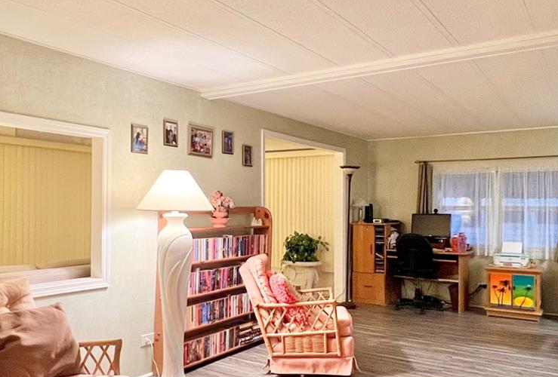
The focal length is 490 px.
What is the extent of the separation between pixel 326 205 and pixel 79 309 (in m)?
4.69

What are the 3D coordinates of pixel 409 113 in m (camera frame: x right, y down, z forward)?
(1.42, -0.76, 5.55)

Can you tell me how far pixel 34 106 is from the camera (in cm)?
322

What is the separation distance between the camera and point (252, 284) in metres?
4.07

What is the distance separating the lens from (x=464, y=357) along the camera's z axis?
14.2 ft

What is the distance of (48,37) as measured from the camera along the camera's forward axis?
3170 mm

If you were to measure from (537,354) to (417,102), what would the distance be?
2.64 metres

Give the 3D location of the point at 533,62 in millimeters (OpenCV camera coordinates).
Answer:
(1771, -836, 3603)

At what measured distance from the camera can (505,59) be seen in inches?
139

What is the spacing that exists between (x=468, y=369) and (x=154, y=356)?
8.56 feet

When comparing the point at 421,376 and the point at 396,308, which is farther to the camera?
the point at 396,308

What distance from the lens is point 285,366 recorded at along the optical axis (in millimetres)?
3866

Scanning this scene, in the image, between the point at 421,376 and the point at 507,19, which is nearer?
the point at 507,19

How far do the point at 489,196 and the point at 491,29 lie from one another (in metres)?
4.20

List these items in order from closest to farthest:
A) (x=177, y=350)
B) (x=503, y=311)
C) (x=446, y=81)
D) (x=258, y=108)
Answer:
(x=177, y=350), (x=446, y=81), (x=258, y=108), (x=503, y=311)

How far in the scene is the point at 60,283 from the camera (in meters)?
3.26

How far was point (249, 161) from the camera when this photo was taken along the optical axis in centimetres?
512

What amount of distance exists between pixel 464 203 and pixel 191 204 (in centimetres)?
471

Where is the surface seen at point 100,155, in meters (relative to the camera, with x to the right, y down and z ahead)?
(-1.30, -0.21, 3.65)

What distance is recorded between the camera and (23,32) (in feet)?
10.1

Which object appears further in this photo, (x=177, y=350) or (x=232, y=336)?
(x=232, y=336)

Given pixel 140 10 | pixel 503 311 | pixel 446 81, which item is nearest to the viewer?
pixel 140 10

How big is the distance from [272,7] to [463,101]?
9.27ft
